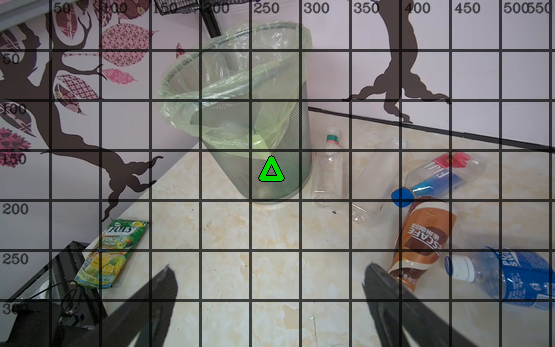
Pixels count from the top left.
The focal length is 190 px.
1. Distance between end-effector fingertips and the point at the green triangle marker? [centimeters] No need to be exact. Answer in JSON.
{"result_cm": 28}
